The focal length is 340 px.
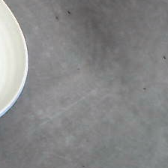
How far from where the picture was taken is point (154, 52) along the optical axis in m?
0.547

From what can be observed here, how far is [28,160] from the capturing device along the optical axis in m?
0.353

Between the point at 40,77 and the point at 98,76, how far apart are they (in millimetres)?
88

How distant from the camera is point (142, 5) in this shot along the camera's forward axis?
588 millimetres

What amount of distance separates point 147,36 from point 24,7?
207 millimetres

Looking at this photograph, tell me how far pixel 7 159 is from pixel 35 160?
32mm

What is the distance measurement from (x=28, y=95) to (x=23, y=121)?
34 mm

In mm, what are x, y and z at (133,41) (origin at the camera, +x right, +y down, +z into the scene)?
(73, -63, 534)

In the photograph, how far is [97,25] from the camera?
50.7cm

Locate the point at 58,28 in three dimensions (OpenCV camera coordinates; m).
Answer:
(-0.034, -0.075, 0.464)

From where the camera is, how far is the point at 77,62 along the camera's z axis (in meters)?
0.454

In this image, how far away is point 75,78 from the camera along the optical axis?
44.0 centimetres

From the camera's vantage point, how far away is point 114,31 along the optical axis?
0.521 metres

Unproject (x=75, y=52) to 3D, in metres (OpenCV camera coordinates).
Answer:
(-0.012, -0.042, 0.461)

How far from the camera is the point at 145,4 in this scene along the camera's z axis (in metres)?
0.593

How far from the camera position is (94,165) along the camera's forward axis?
0.394 m
